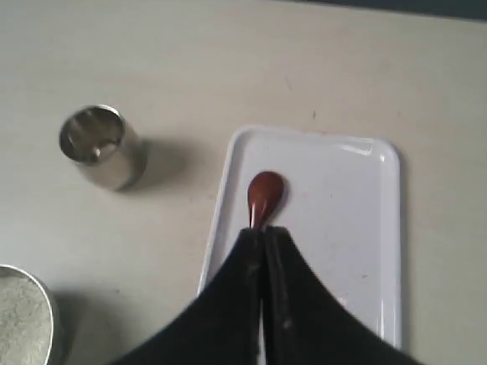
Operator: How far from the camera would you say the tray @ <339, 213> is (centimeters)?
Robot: 44.9 centimeters.
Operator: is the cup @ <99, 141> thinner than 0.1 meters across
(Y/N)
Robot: Y.
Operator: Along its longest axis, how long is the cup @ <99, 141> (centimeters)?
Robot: 9.6 centimeters.
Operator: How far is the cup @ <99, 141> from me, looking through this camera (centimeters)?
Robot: 46.8 centimeters.
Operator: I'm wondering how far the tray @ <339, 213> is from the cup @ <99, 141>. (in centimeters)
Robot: 28.0 centimeters.
